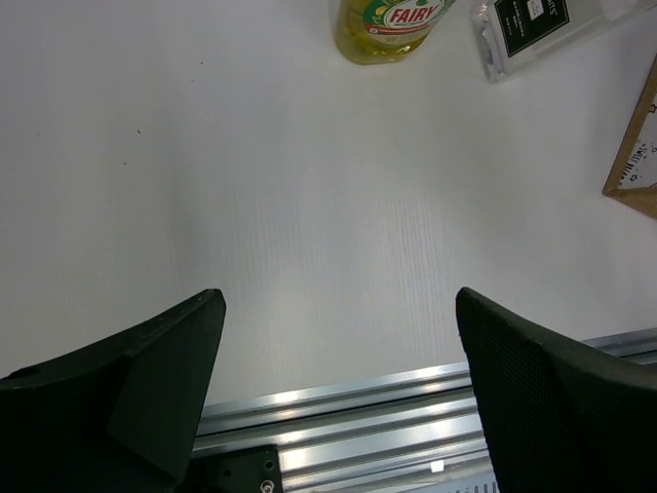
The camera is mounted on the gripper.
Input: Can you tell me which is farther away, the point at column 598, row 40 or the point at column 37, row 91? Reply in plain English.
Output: In terms of distance to the camera, between the point at column 598, row 40 and the point at column 37, row 91 the larger belongs to the point at column 598, row 40.
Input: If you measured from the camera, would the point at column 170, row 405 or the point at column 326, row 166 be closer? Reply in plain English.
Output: The nearer to the camera, of the point at column 170, row 405 and the point at column 326, row 166, is the point at column 170, row 405.
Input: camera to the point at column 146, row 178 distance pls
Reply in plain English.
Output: Judging by eye, the point at column 146, row 178 is 14.0 in from the camera.
